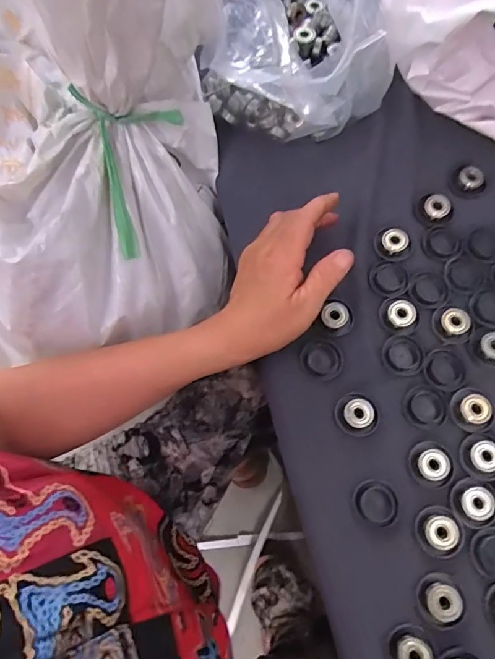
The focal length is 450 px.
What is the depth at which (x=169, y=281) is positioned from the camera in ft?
1.347

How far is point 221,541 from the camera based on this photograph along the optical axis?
791mm

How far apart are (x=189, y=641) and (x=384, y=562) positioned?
158mm

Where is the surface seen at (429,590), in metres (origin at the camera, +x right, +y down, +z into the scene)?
(0.125, 0.181, 0.330)

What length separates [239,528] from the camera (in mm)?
799

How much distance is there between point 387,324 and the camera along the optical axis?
0.387 m

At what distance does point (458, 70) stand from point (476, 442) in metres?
0.310

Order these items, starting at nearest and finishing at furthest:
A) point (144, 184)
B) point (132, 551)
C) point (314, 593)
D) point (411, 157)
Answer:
point (132, 551)
point (144, 184)
point (411, 157)
point (314, 593)

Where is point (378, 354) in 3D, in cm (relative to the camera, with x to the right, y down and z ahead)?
(10.7, 2.0, 38.2)

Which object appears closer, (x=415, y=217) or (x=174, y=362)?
(x=174, y=362)

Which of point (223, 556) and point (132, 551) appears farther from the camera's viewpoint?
point (223, 556)

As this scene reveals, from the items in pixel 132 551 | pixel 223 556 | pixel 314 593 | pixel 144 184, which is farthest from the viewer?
pixel 223 556

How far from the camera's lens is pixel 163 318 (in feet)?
1.352

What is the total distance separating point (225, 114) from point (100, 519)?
14.54 inches

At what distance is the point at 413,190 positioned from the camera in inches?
16.47

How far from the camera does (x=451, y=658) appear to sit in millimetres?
320

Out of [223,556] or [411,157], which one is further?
[223,556]

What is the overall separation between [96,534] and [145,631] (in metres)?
0.067

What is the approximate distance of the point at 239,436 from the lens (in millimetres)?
435

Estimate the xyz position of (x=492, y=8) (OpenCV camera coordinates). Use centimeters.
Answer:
(15.9, -21.0, 29.3)

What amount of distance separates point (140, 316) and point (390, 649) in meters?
0.309

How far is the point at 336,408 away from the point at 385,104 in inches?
11.48

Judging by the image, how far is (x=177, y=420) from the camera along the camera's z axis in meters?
0.439
